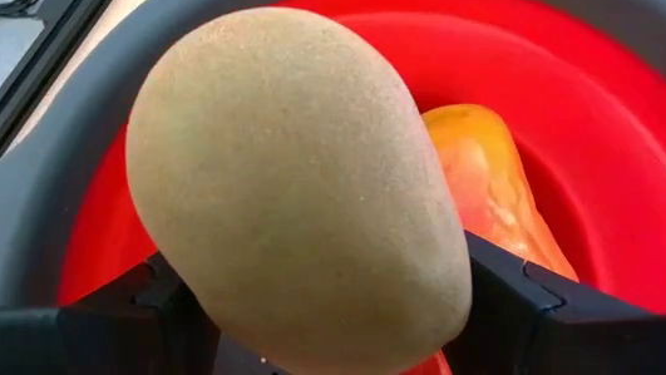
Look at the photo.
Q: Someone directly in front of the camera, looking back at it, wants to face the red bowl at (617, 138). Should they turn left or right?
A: left
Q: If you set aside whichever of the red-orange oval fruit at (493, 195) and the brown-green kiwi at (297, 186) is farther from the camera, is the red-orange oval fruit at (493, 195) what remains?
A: no
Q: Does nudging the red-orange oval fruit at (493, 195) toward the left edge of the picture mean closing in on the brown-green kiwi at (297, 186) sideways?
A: yes
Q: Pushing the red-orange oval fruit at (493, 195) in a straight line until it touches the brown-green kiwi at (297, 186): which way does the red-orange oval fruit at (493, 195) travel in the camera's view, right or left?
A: left
